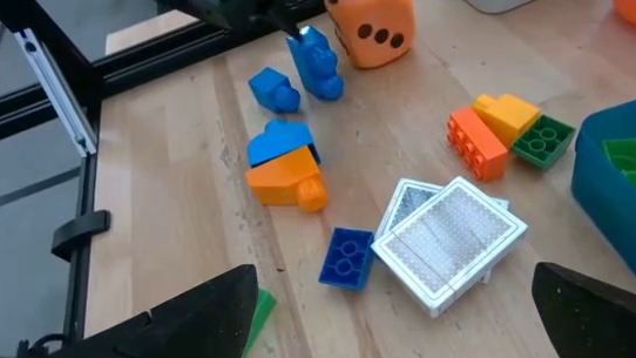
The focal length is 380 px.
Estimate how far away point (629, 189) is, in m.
0.23
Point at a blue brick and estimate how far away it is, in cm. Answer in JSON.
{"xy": [349, 258], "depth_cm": 29.2}
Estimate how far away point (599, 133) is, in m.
0.28
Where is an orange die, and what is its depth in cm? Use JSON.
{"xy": [374, 22], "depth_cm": 40.5}
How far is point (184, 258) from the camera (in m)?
0.35
